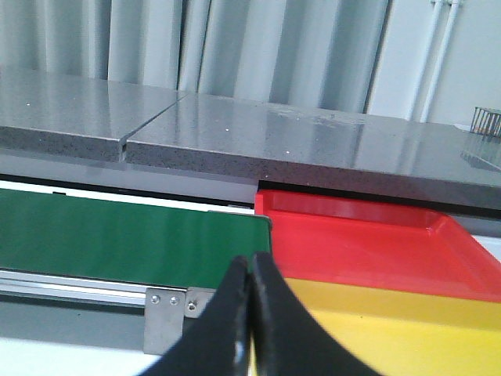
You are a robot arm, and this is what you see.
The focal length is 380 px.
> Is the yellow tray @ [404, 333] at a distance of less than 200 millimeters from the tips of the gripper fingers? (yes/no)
No.
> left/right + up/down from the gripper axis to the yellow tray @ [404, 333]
Right: 157 millimeters and down: 221 millimeters.
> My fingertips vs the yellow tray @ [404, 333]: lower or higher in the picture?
Higher.
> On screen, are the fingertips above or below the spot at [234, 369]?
Above.
